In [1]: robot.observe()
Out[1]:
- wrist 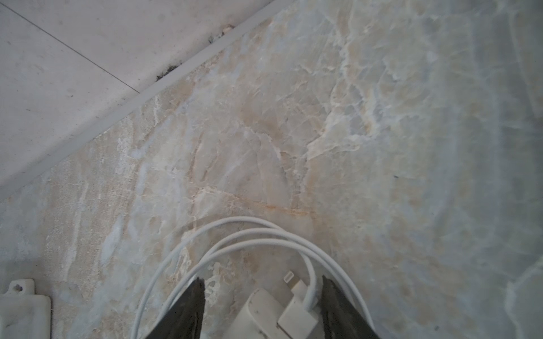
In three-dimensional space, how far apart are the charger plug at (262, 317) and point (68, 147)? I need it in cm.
23.5 centimeters
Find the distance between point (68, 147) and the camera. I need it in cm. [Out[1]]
18.8 centimeters
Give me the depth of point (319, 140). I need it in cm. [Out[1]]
10.7 centimeters
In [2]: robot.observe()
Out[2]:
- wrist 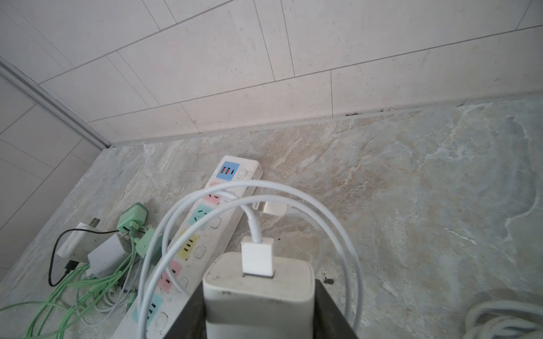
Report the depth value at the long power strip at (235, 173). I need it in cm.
32.2 centimeters
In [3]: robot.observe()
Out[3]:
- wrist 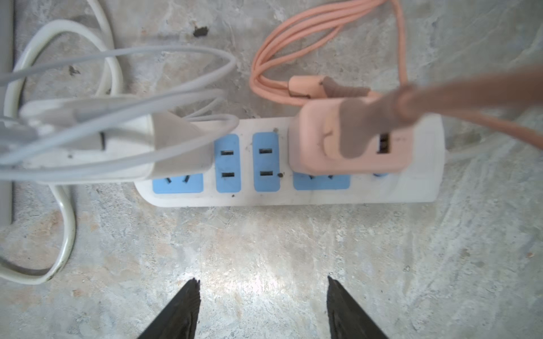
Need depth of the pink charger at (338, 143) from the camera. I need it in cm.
6.5 centimeters
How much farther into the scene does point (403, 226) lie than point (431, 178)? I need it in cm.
3.1 centimeters
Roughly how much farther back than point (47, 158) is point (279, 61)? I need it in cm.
7.5 centimeters
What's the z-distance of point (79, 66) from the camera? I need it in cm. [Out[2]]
43.1 centimeters
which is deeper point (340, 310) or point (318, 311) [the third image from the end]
point (318, 311)
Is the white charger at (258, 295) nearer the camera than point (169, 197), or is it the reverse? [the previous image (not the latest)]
the white charger at (258, 295)
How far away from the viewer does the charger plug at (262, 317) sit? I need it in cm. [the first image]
8.6 centimeters
